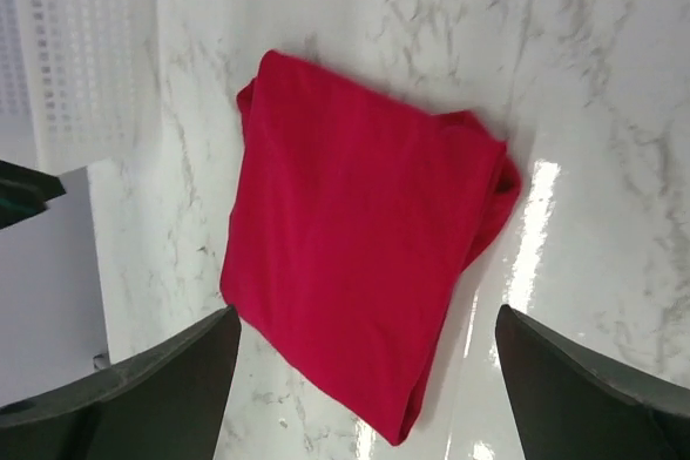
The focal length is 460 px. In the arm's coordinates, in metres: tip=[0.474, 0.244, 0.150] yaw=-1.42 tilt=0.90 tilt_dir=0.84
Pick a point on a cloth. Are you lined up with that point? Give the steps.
Cloth: at (370, 196)
Going straight down, the gripper lands at: (521, 252)
Gap right in the picture: about -0.086 m
Gap up in the picture: about 0.028 m
Picture right, in the arm's axes = (cos(yaw), sin(yaw)) = (cos(-1.42), sin(-1.42)) = (0.150, -0.989)
Picture up, in the arm's axes = (-sin(yaw), cos(yaw)) = (0.989, 0.150)
Move = gap right * picture right + gap up * picture up = -0.086 * (0.150, -0.989) + 0.028 * (0.989, 0.150) = (0.015, 0.089) m
Goal = tip + move = (0.474, 0.244) + (0.015, 0.089) = (0.489, 0.333) m
Distance to move = sqrt(0.015^2 + 0.089^2) = 0.090 m
Lined up (within 0.02 m)? 0.090 >= 0.02, so no
